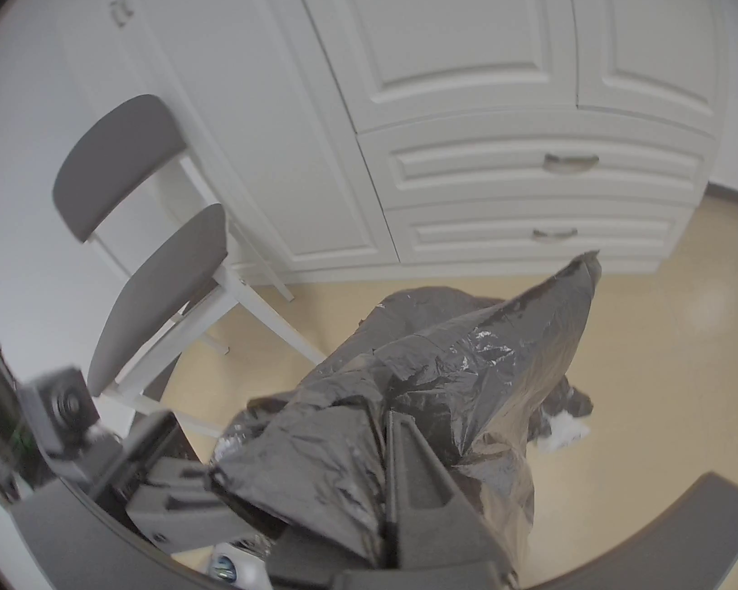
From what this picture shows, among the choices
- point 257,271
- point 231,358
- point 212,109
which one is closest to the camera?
point 212,109

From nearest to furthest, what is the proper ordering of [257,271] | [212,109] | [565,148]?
[565,148] < [212,109] < [257,271]

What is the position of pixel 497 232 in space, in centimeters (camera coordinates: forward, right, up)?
(49.5, 30.0, 14.8)

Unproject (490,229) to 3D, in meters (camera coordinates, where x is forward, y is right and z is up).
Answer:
(0.495, 0.282, 0.152)

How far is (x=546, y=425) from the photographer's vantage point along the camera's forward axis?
0.30 meters

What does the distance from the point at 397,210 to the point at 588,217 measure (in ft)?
1.45

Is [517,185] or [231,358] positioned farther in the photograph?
[231,358]

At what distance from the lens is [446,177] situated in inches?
16.68

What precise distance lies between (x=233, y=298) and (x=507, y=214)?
1.837ft

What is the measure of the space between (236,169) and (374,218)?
14.79 inches

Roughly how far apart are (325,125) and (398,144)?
14.6 cm

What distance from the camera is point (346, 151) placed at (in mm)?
428

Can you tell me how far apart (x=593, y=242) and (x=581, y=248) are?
0.04m

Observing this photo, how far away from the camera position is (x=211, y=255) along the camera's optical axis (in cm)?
29.6

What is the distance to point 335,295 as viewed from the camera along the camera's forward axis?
2.598 feet

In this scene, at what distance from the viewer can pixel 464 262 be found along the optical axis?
1.985 feet

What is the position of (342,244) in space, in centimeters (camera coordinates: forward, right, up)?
(65.4, -7.5, 14.4)

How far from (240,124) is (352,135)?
0.26m

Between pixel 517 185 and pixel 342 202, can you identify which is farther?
pixel 342 202

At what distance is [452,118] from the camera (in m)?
0.33

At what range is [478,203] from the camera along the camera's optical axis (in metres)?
0.45

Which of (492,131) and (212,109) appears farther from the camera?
(212,109)

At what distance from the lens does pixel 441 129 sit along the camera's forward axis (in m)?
0.35
